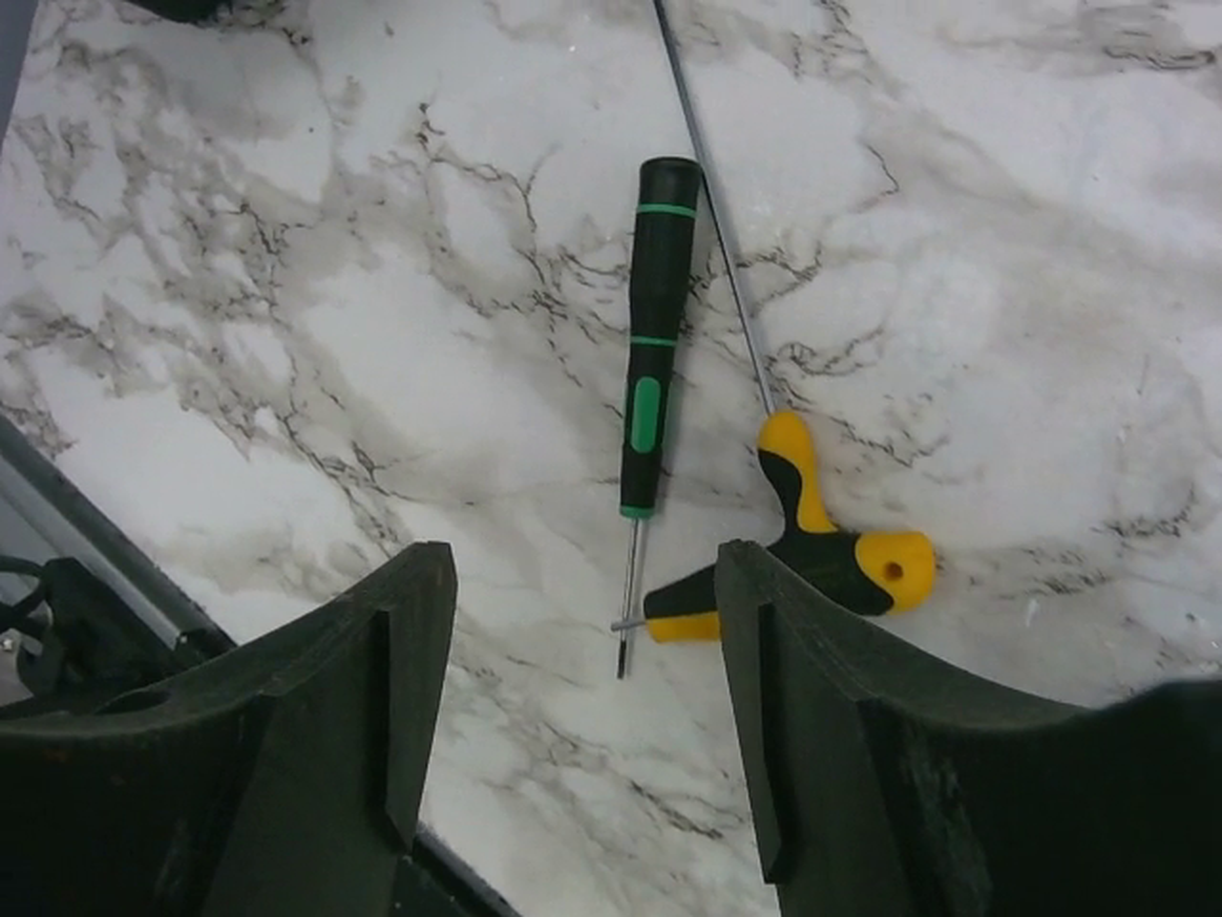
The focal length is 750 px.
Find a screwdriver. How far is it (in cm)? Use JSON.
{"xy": [663, 237], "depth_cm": 20.1}
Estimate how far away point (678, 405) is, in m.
0.22
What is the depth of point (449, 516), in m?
0.25
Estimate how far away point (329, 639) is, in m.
0.09
